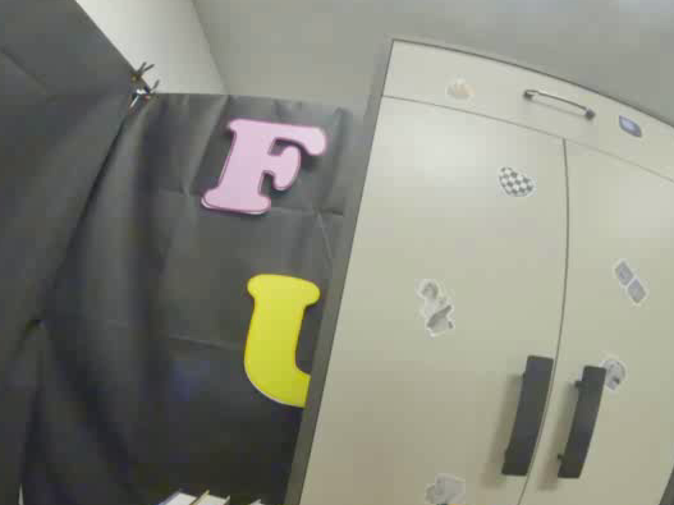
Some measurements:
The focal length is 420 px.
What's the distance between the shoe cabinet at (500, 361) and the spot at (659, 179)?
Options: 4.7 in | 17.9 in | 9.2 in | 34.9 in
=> 17.9 in
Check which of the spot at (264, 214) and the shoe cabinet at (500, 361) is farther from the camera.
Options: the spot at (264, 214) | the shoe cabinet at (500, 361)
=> the spot at (264, 214)
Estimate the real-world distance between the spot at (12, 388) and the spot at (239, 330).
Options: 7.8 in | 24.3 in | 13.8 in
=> 24.3 in
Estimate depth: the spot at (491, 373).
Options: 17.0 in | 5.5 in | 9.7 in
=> 17.0 in
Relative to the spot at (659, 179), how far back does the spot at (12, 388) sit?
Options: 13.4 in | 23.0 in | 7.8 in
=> 7.8 in
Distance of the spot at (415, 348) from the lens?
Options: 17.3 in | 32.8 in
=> 17.3 in
